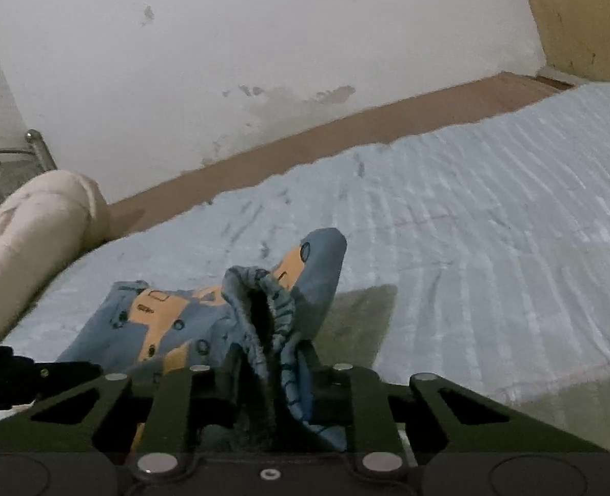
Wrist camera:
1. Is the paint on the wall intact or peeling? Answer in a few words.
Peeling in patches.
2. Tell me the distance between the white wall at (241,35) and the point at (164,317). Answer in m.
1.34 meters
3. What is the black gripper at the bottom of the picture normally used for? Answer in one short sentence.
It is used to grasp and hold objects.
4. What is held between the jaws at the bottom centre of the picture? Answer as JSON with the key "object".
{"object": "blue and orange patterned cloth"}
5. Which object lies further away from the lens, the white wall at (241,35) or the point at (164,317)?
The white wall
